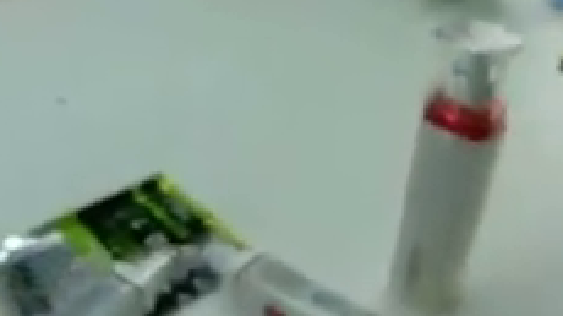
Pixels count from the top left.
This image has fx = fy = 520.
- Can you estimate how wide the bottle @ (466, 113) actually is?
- Somewhere near 4.2 cm.
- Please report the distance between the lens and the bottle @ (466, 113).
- Roughly 24.5 cm.
